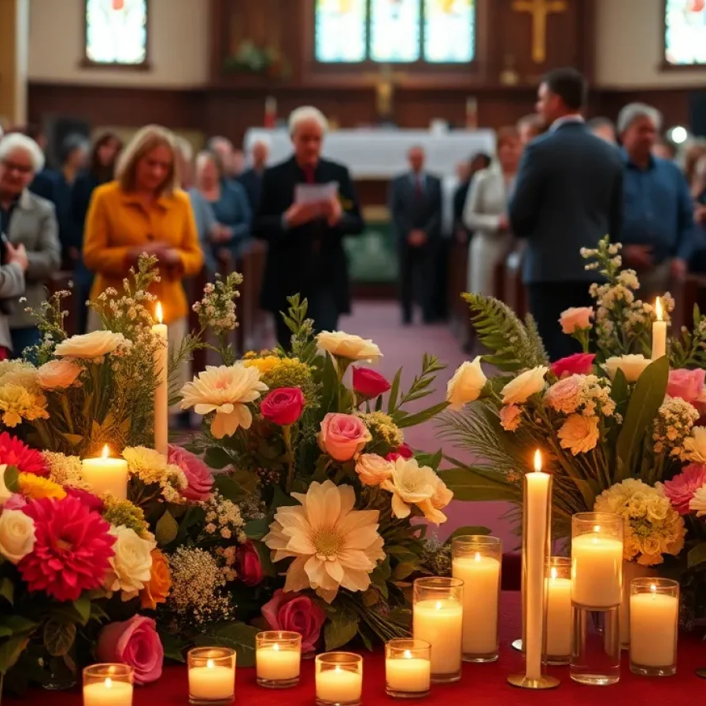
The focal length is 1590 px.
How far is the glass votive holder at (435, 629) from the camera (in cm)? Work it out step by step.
Endpoints: (437, 576), (437, 683)
True span ≈ 14.6 cm
Apparent span = 683 - 576 = 107 px
Distance = focal length × true span / apparent span = 1590 × 14.6 / 107 = 217.0 cm
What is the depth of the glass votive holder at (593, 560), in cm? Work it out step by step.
Endpoints: (596, 512), (596, 608)
True span ≈ 13.3 cm
Apparent span = 608 - 512 = 96 px
Distance = focal length × true span / apparent span = 1590 × 13.3 / 96 = 220.3 cm
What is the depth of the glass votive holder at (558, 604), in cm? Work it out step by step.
Endpoints: (559, 556), (558, 665)
True span ≈ 15.8 cm
Apparent span = √((559 - 558)² + (665 - 556)²) = 109 px
Distance = focal length × true span / apparent span = 1590 × 15.8 / 109 = 230.5 cm
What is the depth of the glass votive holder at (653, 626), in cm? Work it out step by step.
Endpoints: (653, 577), (653, 675)
True span ≈ 13.8 cm
Apparent span = 675 - 577 = 98 px
Distance = focal length × true span / apparent span = 1590 × 13.8 / 98 = 223.9 cm
